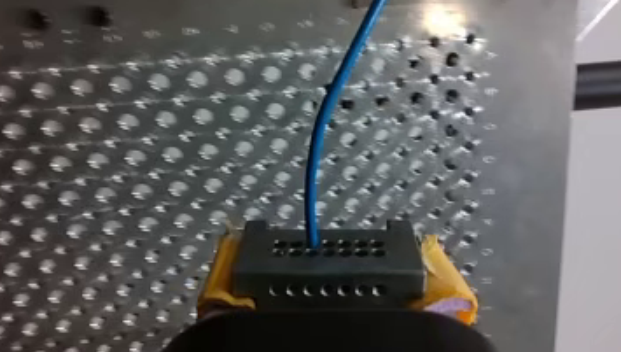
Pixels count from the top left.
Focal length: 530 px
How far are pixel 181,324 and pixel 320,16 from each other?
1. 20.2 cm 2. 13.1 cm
1.

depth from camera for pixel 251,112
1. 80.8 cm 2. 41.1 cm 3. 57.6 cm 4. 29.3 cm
4.

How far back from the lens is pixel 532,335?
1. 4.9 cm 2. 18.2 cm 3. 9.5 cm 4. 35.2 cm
4.

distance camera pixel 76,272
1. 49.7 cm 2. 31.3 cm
2.

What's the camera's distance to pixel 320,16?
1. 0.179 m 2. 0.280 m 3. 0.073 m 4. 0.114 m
2.

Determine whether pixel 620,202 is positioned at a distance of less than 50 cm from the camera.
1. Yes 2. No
1.

